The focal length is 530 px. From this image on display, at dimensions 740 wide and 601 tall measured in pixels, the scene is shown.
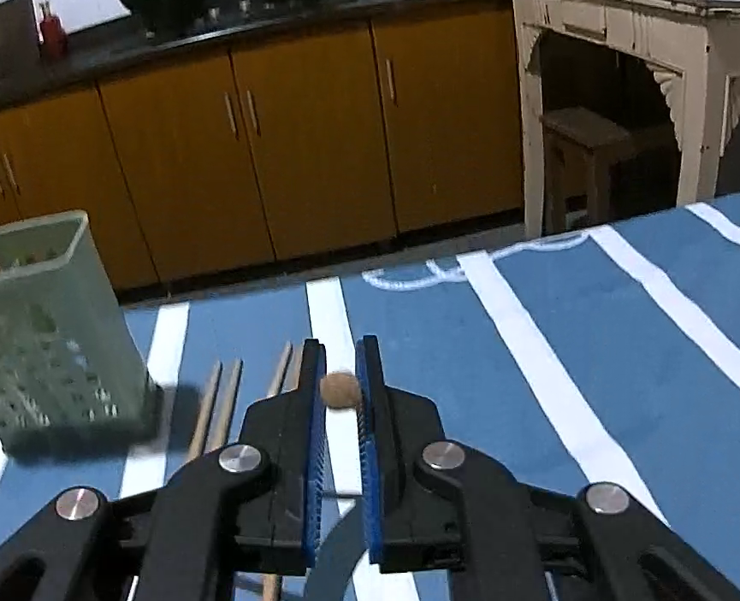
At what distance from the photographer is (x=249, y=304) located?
1.436 feet

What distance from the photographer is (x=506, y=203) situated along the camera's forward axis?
64.70 inches

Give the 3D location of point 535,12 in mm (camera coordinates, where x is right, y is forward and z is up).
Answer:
(421, 1111, 690)

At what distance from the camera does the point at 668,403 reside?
0.962ft

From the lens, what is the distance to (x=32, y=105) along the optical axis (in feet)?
3.90

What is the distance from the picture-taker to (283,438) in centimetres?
8.6

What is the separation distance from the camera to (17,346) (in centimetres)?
25.9

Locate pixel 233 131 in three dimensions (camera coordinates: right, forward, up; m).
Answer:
(-0.372, 1.357, 0.458)

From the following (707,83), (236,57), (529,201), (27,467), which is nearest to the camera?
(27,467)

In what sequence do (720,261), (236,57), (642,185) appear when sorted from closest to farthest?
1. (720,261)
2. (236,57)
3. (642,185)

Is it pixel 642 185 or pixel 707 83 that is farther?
pixel 642 185

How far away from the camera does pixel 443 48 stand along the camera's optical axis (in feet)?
4.31

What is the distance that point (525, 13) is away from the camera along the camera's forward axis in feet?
3.84

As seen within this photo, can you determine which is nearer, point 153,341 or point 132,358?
point 132,358

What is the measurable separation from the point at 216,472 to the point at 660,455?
27.7 cm

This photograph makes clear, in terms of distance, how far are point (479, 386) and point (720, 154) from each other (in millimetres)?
685

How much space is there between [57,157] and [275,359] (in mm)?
1307

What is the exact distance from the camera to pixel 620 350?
340mm

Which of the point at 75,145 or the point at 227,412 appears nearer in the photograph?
the point at 227,412

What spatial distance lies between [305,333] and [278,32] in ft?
3.63

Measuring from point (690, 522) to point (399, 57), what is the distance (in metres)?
1.34

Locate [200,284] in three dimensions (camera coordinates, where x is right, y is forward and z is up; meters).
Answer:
(-0.544, 1.645, 0.044)

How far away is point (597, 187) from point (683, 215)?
2.342ft
